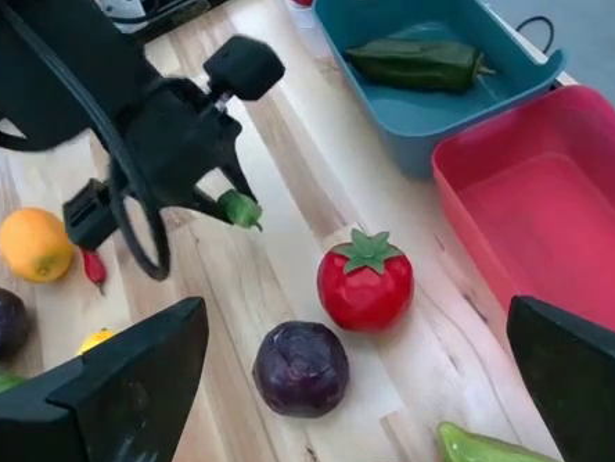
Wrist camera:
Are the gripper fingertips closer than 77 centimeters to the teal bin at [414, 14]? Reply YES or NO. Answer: YES
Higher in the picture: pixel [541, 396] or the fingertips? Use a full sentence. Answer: The fingertips are higher in the picture.
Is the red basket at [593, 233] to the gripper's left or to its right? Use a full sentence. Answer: Aligning the TCP with the red basket at [593, 233] requires a shift to the right.
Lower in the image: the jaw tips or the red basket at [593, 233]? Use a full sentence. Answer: The jaw tips are lower in the image.
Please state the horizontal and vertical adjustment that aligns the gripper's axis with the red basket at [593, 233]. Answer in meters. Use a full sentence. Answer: To line the gripper up with the red basket at [593, 233] in its own frame, it should move 0.195 meters right and 0.057 meters down.
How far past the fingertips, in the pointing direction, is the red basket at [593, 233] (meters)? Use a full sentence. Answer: To be level with the red basket at [593, 233], the gripper must still advance 0.221 meters.
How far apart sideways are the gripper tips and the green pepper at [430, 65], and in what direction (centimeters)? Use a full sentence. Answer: The left/right gap between the gripper fingers and the green pepper at [430, 65] measures 9.0 centimeters right.
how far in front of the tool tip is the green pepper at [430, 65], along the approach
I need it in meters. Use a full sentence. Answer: Counting only the direction the gripper points, the green pepper at [430, 65] is ahead of the jaw tips by 0.344 meters.
